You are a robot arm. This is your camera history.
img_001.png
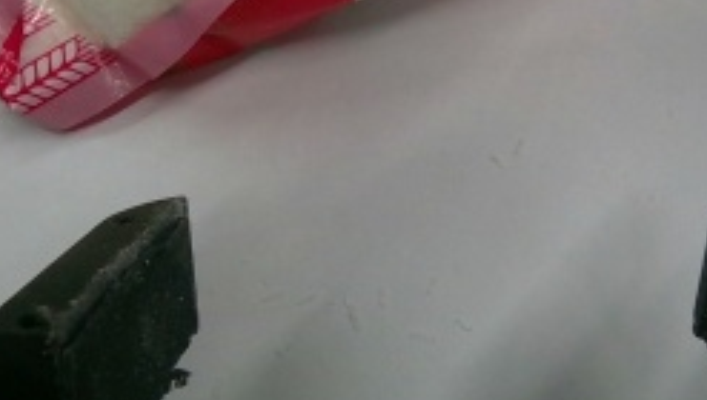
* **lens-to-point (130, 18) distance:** 13.4cm
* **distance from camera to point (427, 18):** 16.7cm
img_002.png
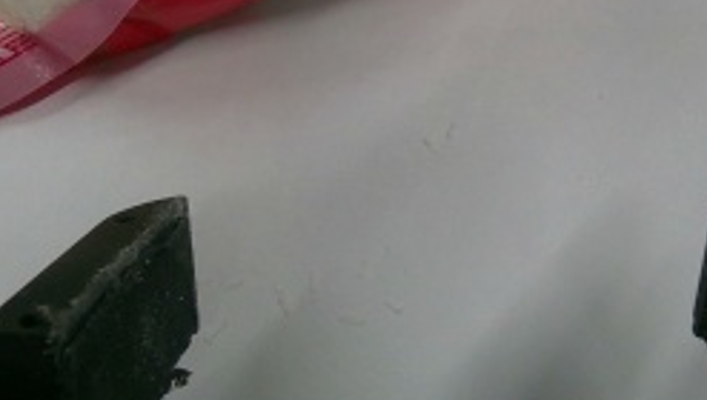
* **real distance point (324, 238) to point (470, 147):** 4.1cm
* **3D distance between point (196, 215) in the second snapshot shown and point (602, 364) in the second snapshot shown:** 9.1cm
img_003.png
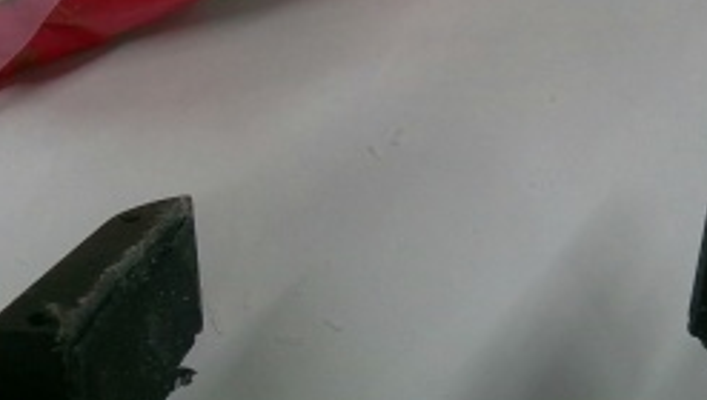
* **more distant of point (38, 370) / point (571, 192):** Point (571, 192)
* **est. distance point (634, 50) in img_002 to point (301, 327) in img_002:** 11.3cm
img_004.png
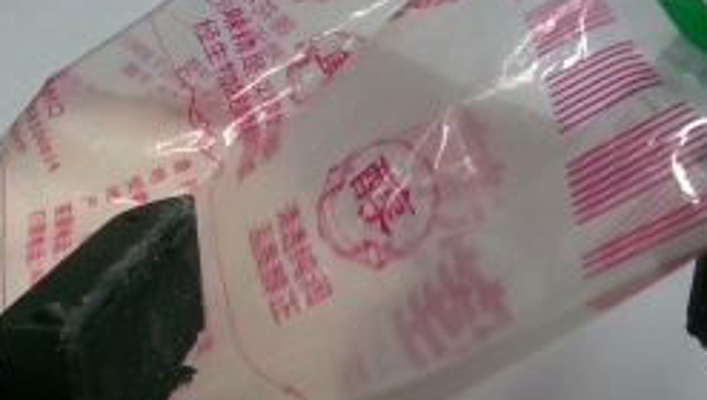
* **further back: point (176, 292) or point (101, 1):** Point (101, 1)
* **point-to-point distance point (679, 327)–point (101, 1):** 28.4cm
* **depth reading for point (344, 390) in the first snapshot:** 12.3cm
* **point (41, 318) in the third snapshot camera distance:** 6.6cm
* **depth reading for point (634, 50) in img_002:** 16.1cm
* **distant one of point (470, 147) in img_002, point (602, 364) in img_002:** Point (470, 147) in img_002
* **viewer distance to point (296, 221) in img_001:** 14.0cm
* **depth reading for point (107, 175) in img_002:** 14.3cm
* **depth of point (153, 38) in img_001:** 13.7cm
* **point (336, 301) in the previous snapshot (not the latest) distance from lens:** 12.6cm
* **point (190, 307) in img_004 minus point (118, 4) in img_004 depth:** -20.6cm
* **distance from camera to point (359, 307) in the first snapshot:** 13.0cm
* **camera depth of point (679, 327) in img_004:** 17.0cm
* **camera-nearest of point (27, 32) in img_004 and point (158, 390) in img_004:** Point (158, 390) in img_004
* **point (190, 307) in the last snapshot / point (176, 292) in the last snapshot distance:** 0.6cm
